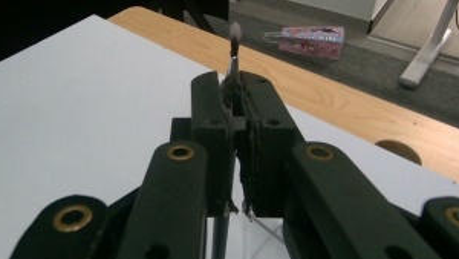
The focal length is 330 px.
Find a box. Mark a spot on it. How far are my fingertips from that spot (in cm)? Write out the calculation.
Where the fingertips would meet: at (222, 111), depth ≈ 11.2 cm
Box: at (312, 40), depth ≈ 146.3 cm
Forward = object depth − fingertip depth = 146.3 − 11.2 = 135.1 cm
Right of the fingertips ≈ 50.7 cm
Down from the fingertips ≈ -21.1 cm
Distance = √(forward² + right² + down²) = √(135.1² + 50.7² + (-21.1)²) = 145.8 cm
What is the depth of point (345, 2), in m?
1.574
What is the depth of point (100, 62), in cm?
51.4
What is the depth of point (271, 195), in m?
0.080
